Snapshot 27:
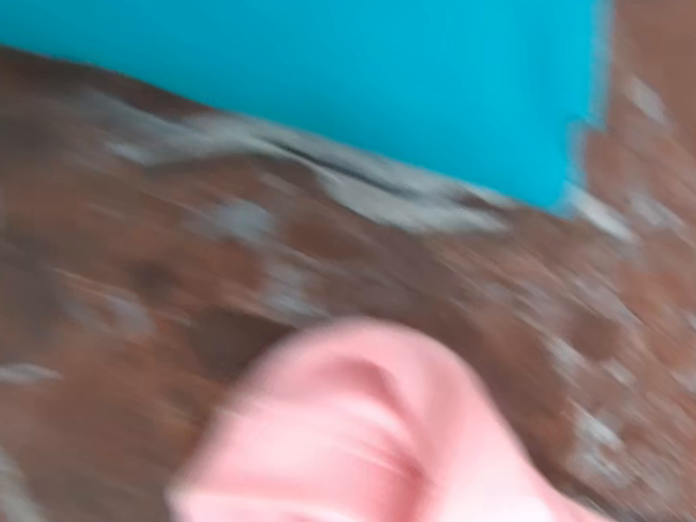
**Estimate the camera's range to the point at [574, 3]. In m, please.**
The point at [574, 3] appears at a camera distance of 0.135 m.

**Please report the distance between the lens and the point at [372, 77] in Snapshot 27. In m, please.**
In camera coordinates, the point at [372, 77] in Snapshot 27 has a depth of 0.121 m.

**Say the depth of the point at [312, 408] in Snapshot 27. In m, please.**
The estimated depth of the point at [312, 408] in Snapshot 27 from the camera is 0.140 m.

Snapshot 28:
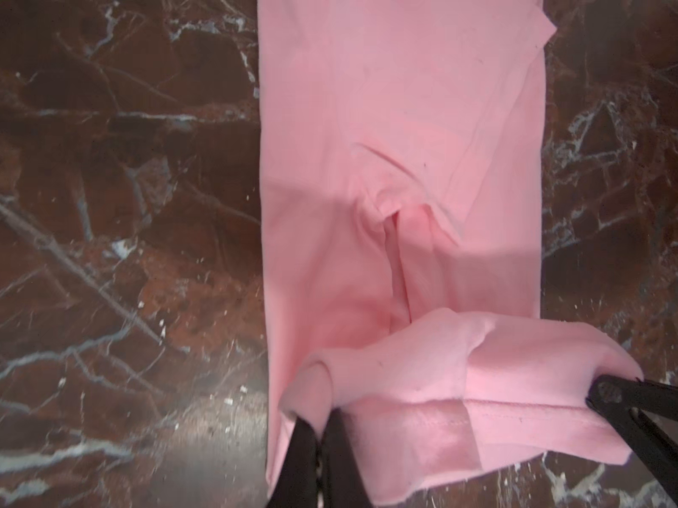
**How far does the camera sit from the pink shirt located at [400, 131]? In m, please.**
The pink shirt located at [400, 131] appears at a camera distance of 0.197 m.

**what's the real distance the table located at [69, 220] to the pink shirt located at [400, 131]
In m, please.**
The Euclidean distance from the table located at [69, 220] to the pink shirt located at [400, 131] measures 0.209 m.

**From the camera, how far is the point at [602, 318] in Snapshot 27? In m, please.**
As far as I can tell, the point at [602, 318] in Snapshot 27 is 0.160 m from the camera.

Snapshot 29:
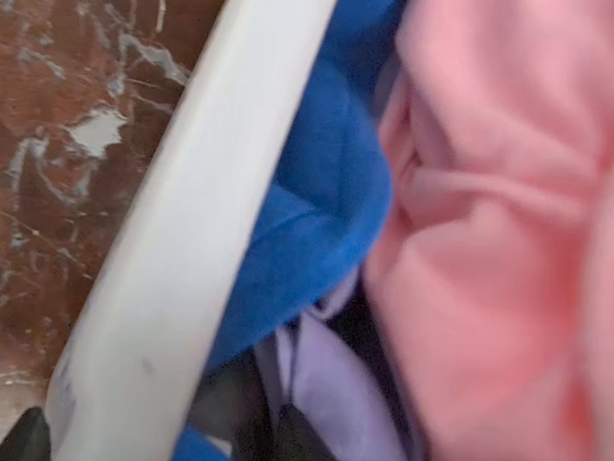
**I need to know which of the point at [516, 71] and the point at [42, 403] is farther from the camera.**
When the point at [516, 71] and the point at [42, 403] are compared by camera distance, the farther is the point at [42, 403].

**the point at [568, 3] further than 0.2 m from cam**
no

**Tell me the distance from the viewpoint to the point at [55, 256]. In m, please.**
The point at [55, 256] is at a depth of 0.142 m.

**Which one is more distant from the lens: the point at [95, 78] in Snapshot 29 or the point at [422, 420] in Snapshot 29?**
Comparing how far the point at [95, 78] in Snapshot 29 and the point at [422, 420] in Snapshot 29 are from the camera, the farther is the point at [95, 78] in Snapshot 29.

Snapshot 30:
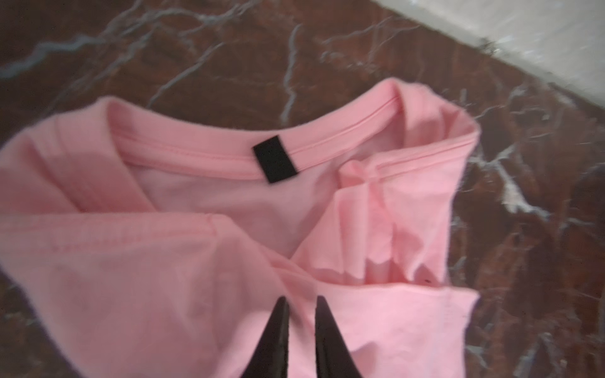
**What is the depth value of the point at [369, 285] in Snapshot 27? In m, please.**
From where the picture was taken, the point at [369, 285] in Snapshot 27 is about 0.150 m away.

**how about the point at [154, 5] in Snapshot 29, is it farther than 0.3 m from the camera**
no

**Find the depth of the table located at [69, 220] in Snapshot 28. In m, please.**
The photo places the table located at [69, 220] in Snapshot 28 at a depth of 0.152 m.

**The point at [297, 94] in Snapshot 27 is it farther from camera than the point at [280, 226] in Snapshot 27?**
no

